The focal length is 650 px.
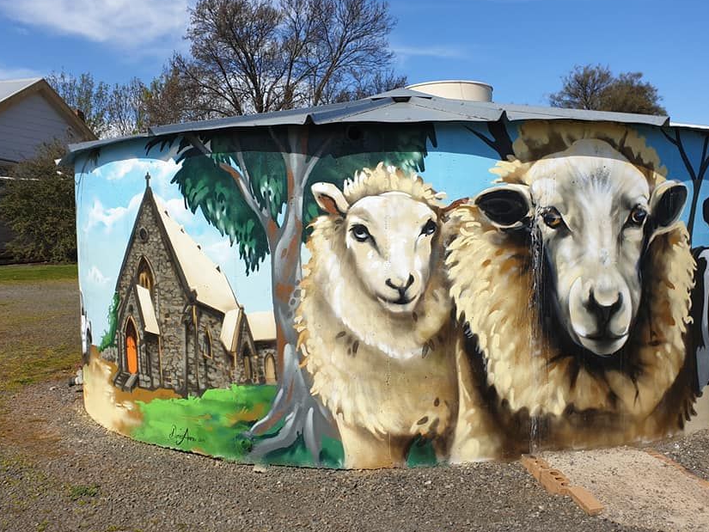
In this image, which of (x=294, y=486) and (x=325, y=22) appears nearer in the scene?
(x=294, y=486)

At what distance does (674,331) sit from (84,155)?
5455mm

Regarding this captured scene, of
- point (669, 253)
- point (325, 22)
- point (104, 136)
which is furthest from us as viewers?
point (104, 136)

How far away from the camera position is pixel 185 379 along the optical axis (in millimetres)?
5325

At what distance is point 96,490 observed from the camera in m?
4.73

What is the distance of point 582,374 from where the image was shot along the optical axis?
503cm

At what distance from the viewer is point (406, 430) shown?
487cm

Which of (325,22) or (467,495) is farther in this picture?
(325,22)

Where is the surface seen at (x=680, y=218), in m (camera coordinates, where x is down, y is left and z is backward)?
(-0.39, -2.68, -5.29)

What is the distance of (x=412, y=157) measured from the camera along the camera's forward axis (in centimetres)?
476

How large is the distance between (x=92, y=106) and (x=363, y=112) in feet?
136

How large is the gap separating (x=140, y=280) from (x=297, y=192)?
5.69ft

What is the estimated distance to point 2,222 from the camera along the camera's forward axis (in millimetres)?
27653

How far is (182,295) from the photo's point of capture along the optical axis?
17.4 feet

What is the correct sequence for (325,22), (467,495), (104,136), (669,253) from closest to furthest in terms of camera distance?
(467,495), (669,253), (325,22), (104,136)

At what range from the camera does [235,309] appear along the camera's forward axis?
508cm

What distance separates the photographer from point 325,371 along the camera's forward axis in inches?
193

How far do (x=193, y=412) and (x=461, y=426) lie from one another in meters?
2.14

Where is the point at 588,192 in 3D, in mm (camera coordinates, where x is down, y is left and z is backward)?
(-559, -1788, -4932)

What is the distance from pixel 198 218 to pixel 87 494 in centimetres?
216

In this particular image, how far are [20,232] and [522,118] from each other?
25.7 metres

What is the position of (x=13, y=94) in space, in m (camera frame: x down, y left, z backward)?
(-7.10, 14.16, -27.04)

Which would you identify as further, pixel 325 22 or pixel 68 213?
pixel 325 22
